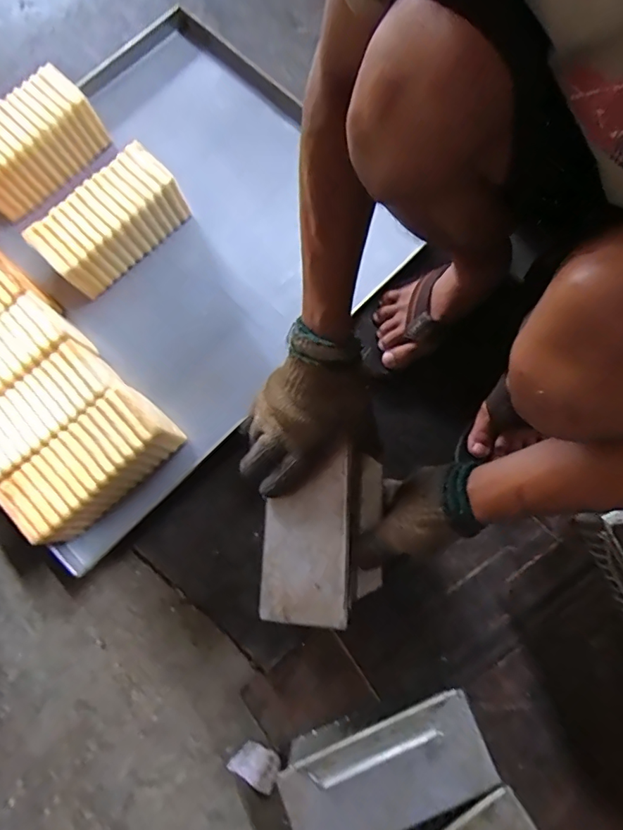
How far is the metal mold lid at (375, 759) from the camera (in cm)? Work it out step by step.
Edges: (283, 806), (484, 742)
Real size ≈ 20.8 cm
Size in the image = √((484 − 283)² + (806 − 742)²) = 211 px
Focal length ≈ 480 px
Distance from the camera = focal length × real size ÷ size in the image = 480 × 20.8 ÷ 211 = 47.3 cm
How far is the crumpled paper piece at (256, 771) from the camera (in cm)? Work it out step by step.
Edges: (231, 756), (274, 789)
Real size ≈ 6.2 cm
Size in the image = √((274 − 231)² + (789 − 756)²) = 54 px
Distance from the camera = focal length × real size ÷ size in the image = 480 × 6.2 ÷ 54 = 55.1 cm
